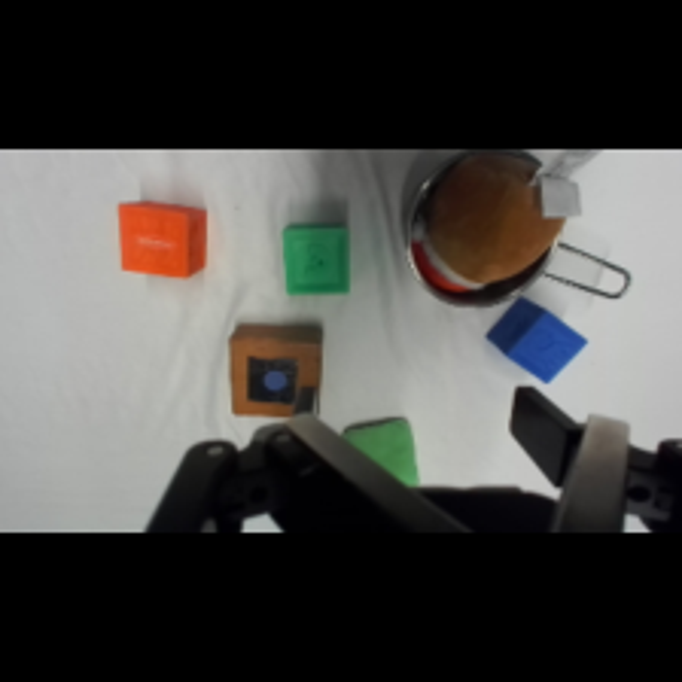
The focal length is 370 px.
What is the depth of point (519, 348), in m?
0.353
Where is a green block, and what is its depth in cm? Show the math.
Location: (315, 257)
Endpoints: (316, 226), (316, 293)
Span in the image = 293 - 226 = 67 px
True span ≈ 5.7 cm
Distance from the camera = focal length × true span / span in the image = 370 × 5.7 / 67 = 31.5 cm
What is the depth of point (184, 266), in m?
0.319
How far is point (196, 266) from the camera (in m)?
0.341
